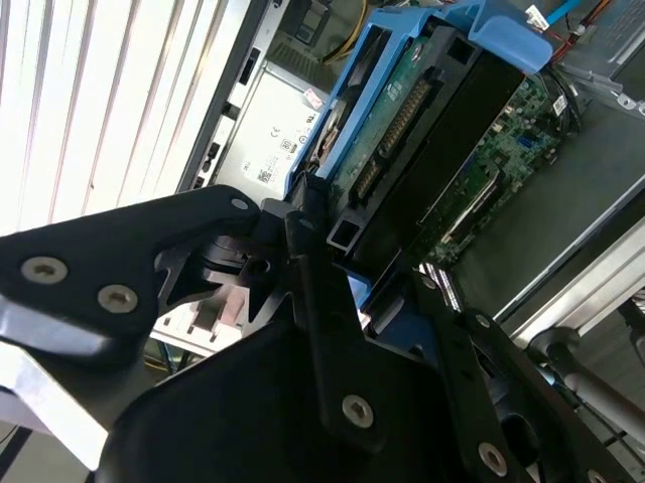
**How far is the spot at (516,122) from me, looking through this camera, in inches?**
Depth: 17.7 in.

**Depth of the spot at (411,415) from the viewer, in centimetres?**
Roughly 7.5 cm from the viewpoint.

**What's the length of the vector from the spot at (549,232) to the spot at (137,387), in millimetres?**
They're about 426 mm apart.

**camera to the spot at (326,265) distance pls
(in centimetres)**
9.9 cm from the camera.

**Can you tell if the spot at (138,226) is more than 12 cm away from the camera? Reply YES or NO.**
NO

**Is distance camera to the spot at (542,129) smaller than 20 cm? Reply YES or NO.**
NO

